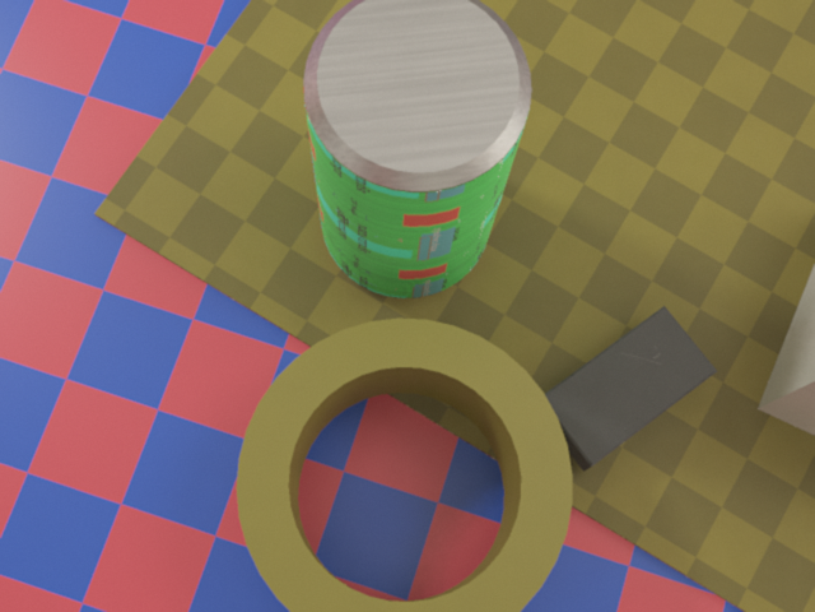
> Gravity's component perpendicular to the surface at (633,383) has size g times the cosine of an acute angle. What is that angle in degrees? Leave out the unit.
0
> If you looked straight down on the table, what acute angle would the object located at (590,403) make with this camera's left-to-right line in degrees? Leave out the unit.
36
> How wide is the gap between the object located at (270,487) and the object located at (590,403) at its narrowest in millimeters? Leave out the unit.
5
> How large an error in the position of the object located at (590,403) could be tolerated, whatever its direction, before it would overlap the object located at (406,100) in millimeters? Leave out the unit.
54
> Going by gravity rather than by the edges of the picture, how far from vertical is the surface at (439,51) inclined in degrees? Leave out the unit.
90
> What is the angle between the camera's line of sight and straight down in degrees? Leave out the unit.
15
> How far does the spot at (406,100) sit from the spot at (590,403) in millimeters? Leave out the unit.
144
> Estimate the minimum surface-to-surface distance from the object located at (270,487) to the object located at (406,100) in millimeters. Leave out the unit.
19
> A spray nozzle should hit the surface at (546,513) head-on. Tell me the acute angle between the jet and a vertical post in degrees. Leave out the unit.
0
